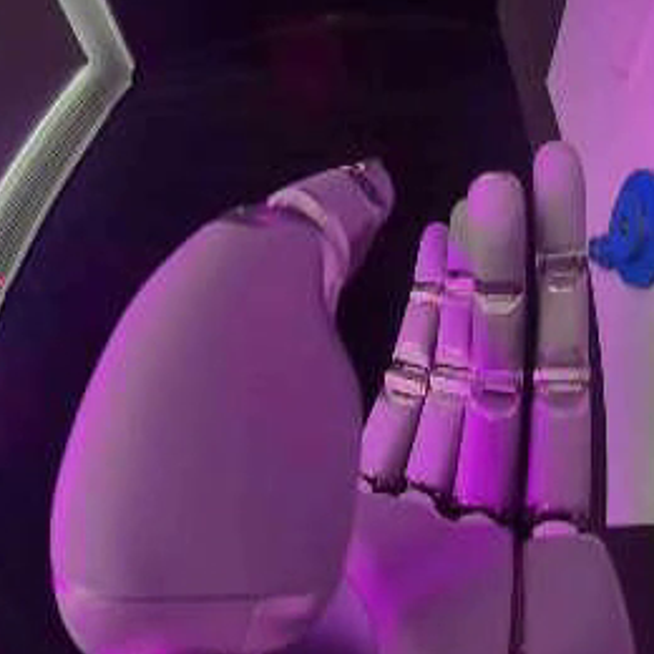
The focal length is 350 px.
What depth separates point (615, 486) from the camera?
175 mm

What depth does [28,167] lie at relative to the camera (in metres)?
0.994

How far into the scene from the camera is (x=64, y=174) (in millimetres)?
1117

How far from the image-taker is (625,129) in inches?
6.53

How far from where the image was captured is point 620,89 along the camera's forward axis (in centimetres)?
16.4

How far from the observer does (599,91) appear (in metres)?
0.194

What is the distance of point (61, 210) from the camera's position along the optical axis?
41.45 inches

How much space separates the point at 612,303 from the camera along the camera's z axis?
0.659 feet

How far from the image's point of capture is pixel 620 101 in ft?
0.550
